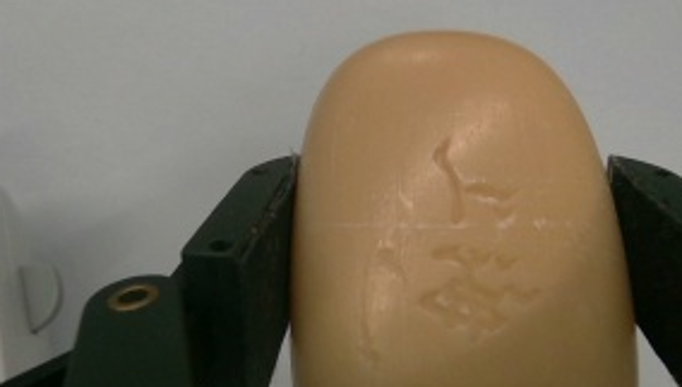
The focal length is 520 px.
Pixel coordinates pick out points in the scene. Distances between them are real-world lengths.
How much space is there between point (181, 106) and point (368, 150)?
17.1cm

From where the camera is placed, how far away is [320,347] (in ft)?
0.253

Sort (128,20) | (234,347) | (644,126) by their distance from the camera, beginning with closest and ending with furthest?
(234,347) < (644,126) < (128,20)

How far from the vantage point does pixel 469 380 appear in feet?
0.229

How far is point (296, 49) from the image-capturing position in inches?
9.84

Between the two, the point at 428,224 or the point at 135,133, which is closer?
the point at 428,224

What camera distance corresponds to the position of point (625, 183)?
0.084m

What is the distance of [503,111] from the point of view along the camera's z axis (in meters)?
0.084

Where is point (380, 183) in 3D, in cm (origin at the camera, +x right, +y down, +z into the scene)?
(0.6, -0.2, 8.2)

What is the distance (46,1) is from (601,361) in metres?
0.292

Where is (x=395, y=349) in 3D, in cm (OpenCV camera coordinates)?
(0.8, 2.1, 7.2)

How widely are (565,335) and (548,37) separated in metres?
0.218

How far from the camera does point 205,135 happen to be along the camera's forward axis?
0.749 ft

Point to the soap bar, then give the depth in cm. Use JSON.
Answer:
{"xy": [462, 246], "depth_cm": 7.6}

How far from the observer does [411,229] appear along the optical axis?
0.078 m

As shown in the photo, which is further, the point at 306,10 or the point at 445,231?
the point at 306,10

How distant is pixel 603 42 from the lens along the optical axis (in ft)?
0.816

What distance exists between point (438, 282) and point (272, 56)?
0.195m
